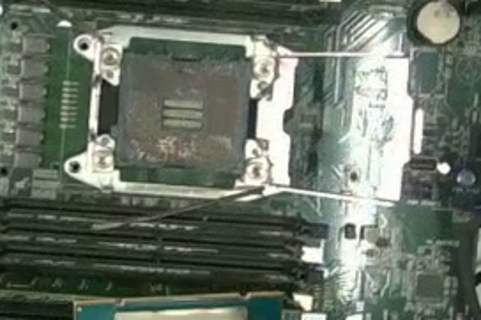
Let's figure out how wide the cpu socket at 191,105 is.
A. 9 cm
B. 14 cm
A. 9 cm
